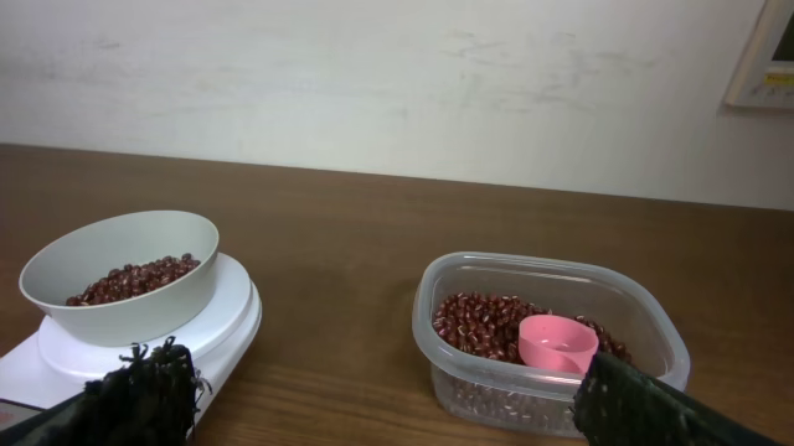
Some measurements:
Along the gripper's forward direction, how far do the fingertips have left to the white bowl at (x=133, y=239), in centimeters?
Around 22.1 centimeters forward.
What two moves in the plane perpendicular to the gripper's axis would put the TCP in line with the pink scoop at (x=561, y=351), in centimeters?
You'd move 9.6 centimeters right and 9.2 centimeters down.
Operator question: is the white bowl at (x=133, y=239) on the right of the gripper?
no
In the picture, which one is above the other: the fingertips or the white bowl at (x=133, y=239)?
The white bowl at (x=133, y=239) appears above the fingertips in the picture.
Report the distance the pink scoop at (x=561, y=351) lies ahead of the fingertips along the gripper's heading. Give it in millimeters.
108 millimeters in the pointing direction.
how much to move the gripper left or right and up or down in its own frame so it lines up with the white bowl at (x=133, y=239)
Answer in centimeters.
Go 21.7 centimeters left and 7.9 centimeters down.
